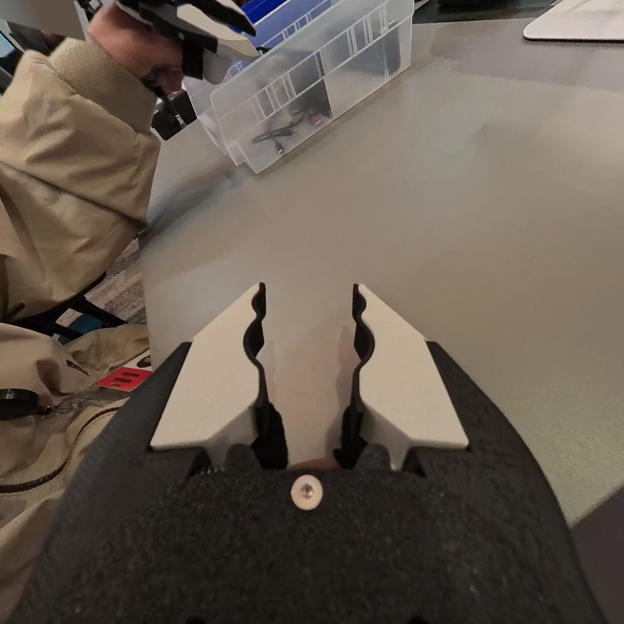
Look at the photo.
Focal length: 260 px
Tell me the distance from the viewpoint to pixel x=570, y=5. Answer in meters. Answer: ~0.291 meters
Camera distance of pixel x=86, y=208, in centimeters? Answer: ~33.4 centimeters
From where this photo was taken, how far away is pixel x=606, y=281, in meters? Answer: ~0.146 meters
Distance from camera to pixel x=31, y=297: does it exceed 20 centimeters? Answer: yes
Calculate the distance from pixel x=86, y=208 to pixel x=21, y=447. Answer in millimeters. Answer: ~274 millimeters
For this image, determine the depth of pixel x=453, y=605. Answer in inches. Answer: ~1.5 inches
